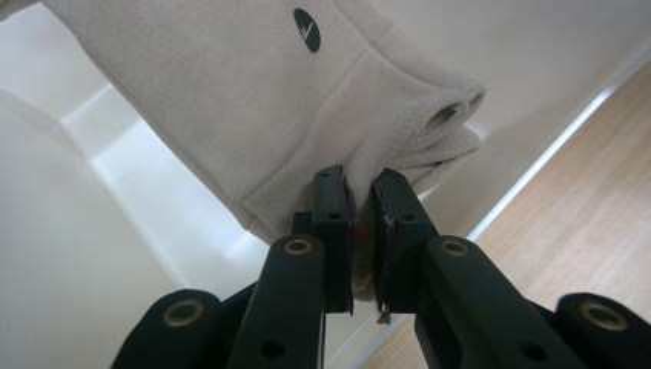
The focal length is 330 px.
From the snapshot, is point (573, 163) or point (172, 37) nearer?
point (172, 37)

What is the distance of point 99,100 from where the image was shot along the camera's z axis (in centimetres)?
27.0

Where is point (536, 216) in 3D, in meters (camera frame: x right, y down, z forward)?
(0.124, 0.018, 0.196)

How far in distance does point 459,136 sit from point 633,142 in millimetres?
156

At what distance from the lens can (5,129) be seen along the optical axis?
0.622 feet

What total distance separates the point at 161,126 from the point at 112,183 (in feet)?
0.535

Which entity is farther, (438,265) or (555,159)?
(555,159)

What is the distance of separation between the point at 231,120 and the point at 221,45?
1.04 inches

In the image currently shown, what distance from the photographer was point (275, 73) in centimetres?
12.2

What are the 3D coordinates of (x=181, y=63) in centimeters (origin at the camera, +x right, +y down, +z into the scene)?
(-4.8, -4.0, 11.0)

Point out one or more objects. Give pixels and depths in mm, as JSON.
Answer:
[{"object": "garment", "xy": [307, 131], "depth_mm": 121}]

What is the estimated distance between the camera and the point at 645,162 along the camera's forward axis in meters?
0.197

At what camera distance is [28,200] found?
0.505 feet

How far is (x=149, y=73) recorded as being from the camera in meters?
0.108

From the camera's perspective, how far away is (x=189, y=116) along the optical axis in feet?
0.370

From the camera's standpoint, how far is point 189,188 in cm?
23.1

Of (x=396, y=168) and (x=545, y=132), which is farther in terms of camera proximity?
(x=545, y=132)

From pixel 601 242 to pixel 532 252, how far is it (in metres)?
0.038
